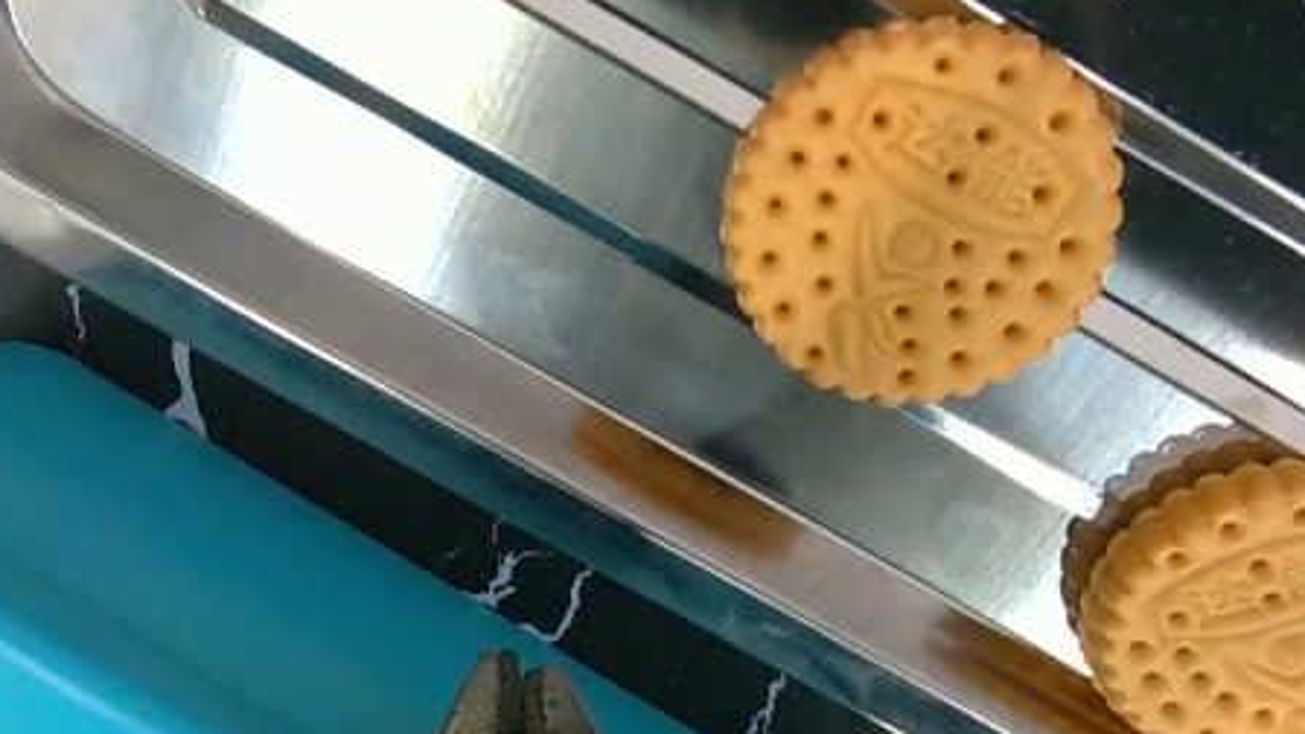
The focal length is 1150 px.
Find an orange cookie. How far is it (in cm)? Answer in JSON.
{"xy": [921, 196], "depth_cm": 13.9}
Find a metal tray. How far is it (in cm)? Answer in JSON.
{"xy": [380, 109], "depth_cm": 15.9}
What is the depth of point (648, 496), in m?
0.17
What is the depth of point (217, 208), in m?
0.17
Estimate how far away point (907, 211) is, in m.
0.14
